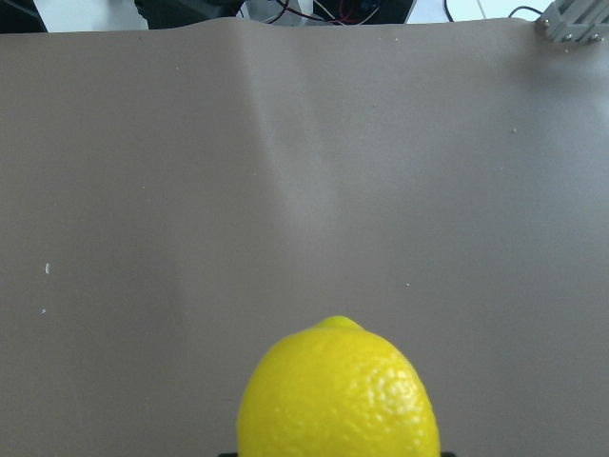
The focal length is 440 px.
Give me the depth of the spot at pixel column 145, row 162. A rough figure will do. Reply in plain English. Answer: The estimated depth of the spot at pixel column 145, row 162 from the camera is 13 inches.
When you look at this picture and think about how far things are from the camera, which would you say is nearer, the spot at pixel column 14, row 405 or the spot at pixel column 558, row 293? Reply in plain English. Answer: Of the spot at pixel column 14, row 405 and the spot at pixel column 558, row 293, nearest the camera position is the spot at pixel column 14, row 405.
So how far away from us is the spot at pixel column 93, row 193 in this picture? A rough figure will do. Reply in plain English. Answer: The estimated depth of the spot at pixel column 93, row 193 from the camera is 13 inches.
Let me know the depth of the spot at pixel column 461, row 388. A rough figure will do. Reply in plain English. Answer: From the viewpoint of this photo, the spot at pixel column 461, row 388 is 12 inches away.
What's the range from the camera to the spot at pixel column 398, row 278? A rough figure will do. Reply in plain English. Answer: The camera depth at the spot at pixel column 398, row 278 is 13 inches.
